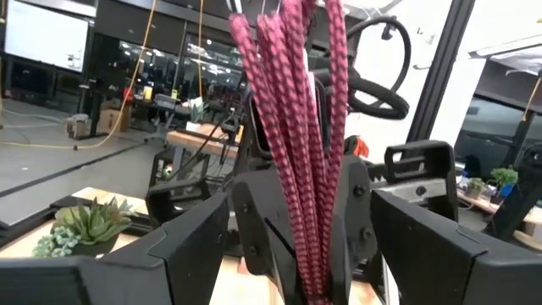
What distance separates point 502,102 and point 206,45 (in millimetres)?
5250

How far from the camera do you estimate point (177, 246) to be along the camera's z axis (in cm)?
6.3

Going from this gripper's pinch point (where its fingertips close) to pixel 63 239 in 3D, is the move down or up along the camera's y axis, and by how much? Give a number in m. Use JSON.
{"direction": "down", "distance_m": 0.114}

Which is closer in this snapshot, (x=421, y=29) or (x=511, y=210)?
(x=511, y=210)

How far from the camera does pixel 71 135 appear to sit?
12.251 feet

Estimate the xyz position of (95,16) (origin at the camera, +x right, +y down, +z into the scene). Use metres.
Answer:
(-2.766, -2.147, 4.204)

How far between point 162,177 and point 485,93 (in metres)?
5.509

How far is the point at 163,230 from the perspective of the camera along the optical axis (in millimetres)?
72

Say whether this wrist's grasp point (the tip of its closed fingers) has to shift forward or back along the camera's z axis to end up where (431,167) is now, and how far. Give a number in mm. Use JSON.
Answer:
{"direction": "forward", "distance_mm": 67}

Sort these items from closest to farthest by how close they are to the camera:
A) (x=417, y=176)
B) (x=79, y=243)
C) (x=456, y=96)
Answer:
(x=417, y=176), (x=79, y=243), (x=456, y=96)

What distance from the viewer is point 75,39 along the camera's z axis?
12.948ft

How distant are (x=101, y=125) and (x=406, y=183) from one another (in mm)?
4913

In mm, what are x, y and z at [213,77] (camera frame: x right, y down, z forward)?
(-995, -1287, 4547)

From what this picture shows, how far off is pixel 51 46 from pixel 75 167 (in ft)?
7.530

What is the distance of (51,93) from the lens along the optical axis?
437.6cm

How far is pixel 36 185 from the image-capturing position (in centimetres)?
233.9

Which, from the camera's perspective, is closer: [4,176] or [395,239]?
[395,239]

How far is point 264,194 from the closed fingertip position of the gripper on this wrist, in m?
0.038

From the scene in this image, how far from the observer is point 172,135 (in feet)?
5.893

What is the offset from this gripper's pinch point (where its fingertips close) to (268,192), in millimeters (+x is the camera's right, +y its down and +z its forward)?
(-13, 1, 35)

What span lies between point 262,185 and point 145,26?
501.8 centimetres

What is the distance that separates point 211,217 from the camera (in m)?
0.083

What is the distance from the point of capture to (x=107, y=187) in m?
2.628

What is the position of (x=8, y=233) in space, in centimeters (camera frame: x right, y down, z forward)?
(-46.1, 13.6, 47.2)

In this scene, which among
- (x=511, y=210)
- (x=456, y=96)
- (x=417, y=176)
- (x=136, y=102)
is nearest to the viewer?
(x=417, y=176)

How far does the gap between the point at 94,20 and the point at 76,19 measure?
0.335 metres
